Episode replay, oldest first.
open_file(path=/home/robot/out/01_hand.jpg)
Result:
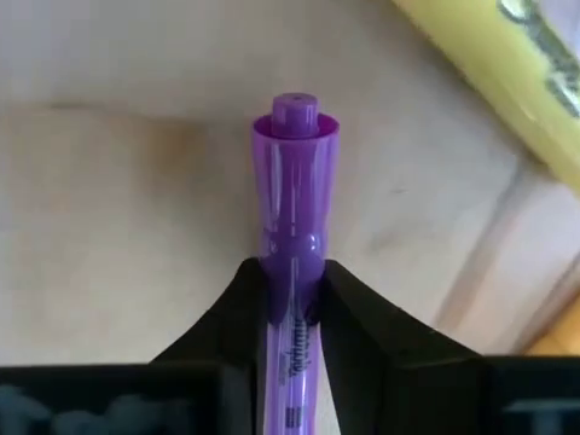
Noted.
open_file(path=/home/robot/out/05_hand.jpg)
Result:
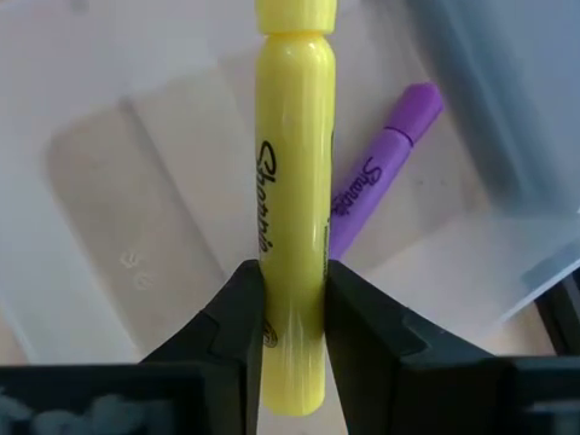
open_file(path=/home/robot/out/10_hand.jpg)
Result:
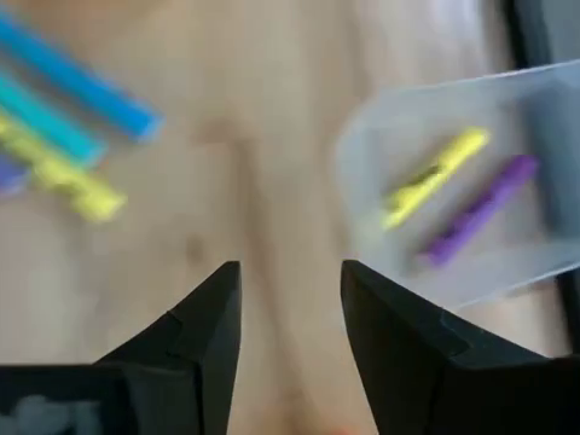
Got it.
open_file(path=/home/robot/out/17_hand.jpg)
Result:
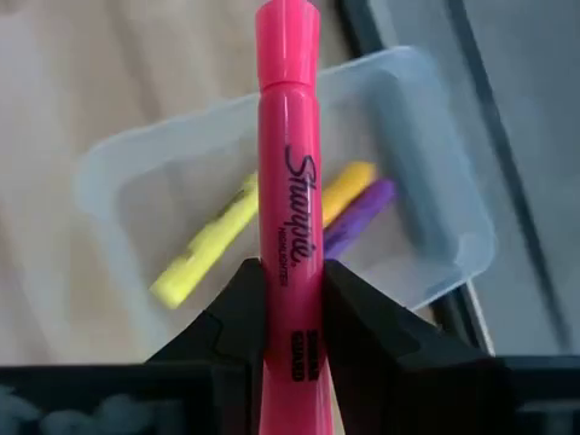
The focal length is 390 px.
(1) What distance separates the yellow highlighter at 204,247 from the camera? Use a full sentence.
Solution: The estimated depth of the yellow highlighter at 204,247 from the camera is 218 mm.
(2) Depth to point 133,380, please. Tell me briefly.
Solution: Measured from the camera, point 133,380 is 34 mm away.
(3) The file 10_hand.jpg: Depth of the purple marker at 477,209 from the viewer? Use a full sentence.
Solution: The distance between the lens and the purple marker at 477,209 is 303 mm.
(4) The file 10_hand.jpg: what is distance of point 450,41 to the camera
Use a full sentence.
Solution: From where the picture was taken, point 450,41 is about 314 mm away.
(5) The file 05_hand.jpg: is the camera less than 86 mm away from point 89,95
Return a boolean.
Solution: False
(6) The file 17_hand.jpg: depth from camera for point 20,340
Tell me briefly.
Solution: Measured from the camera, point 20,340 is 191 mm away.
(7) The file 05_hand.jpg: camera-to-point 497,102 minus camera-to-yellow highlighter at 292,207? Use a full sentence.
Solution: Behind the yellow highlighter at 292,207, at a greater camera distance, sits point 497,102, by 81 mm.
